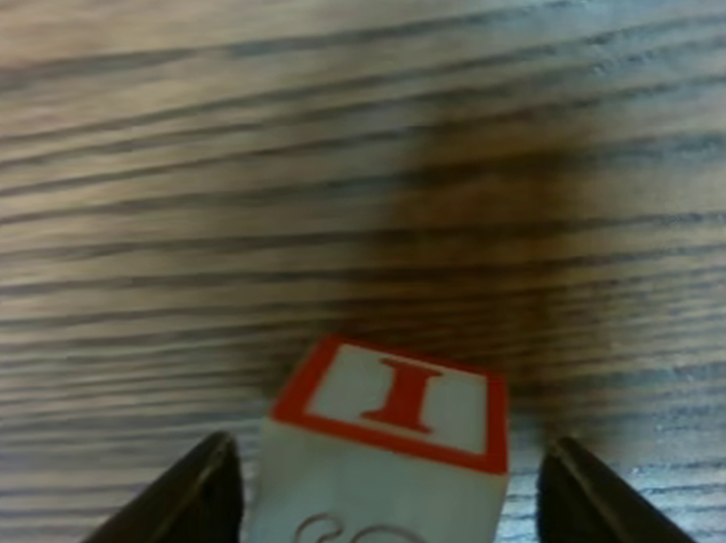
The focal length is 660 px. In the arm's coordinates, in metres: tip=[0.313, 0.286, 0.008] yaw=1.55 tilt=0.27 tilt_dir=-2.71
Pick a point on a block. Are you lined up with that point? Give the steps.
Block: at (385, 456)
Spot straight below the gripper: (385, 471)
Error right in the image ≈ 0.002 m
Error up in the image ≈ 0.011 m
Image right, in the arm's axes = (cos(yaw), sin(yaw)) = (cos(1.55), sin(1.55)) = (0.021, 1.000)
Image up, in the arm's axes = (-sin(yaw), cos(yaw)) = (-1.000, 0.021)
Move = error right × image right + error up × image up = 0.002 × (0.021, 1.000) + 0.011 × (-1.000, 0.021) = (-0.011, 0.002) m
Target = tip + move = (0.313, 0.286) + (-0.011, 0.002) = (0.302, 0.288) m
Distance to move = √((-0.011)² + 0.002²) = 0.011 m
Lined up (within 0.02 m)? 0.011 < 0.02, so yes
